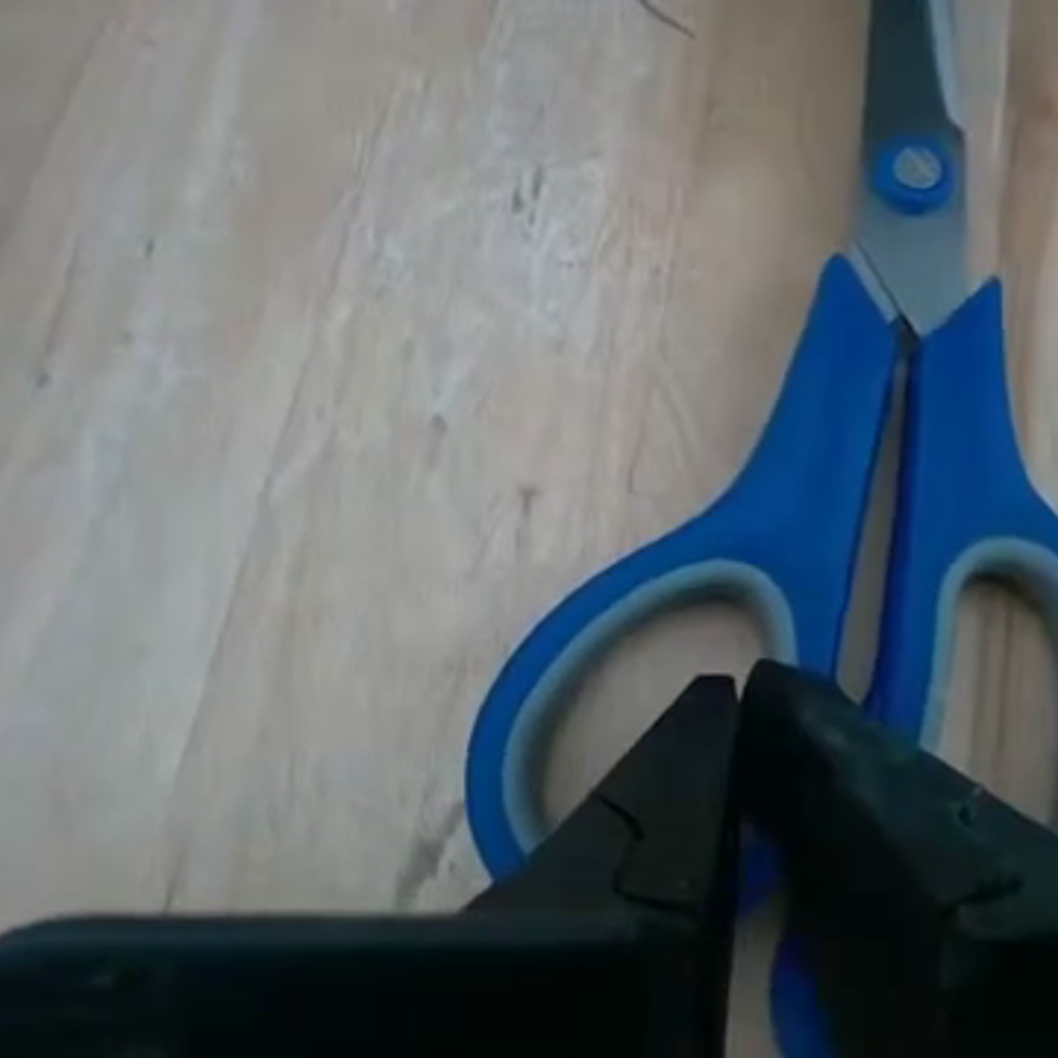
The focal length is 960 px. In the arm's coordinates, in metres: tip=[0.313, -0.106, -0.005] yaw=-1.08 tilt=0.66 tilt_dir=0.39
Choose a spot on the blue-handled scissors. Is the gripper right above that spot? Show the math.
Blue-handled scissors: at (844, 574)
Going straight down, the gripper lands at: (733, 717)
Gap right in the image ≈ 0.013 m
Gap up in the image ≈ 0.017 m
Image right, in the arm's axes = (cos(yaw), sin(yaw)) = (cos(-1.08), sin(-1.08)) = (0.471, -0.882)
Image up, in the arm's axes = (-sin(yaw), cos(yaw)) = (0.882, 0.471)
Move = gap right × image right + gap up × image up = 0.013 × (0.471, -0.882) + 0.017 × (0.882, 0.471) = (0.021, -0.003) m
New position = tip + move = (0.313, -0.106) + (0.021, -0.003) = (0.334, -0.109) m
Distance to move = √(0.021² + (-0.003)²) = 0.021 m
Lined up (within 0.02 m)? 0.021 ≥ 0.02, so no
